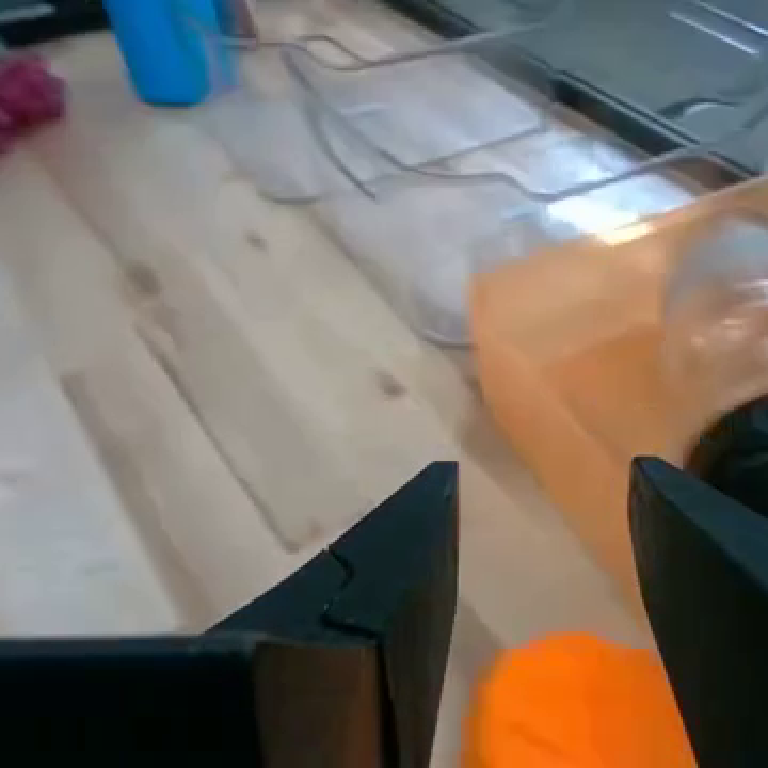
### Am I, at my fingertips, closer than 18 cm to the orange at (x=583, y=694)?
Yes.

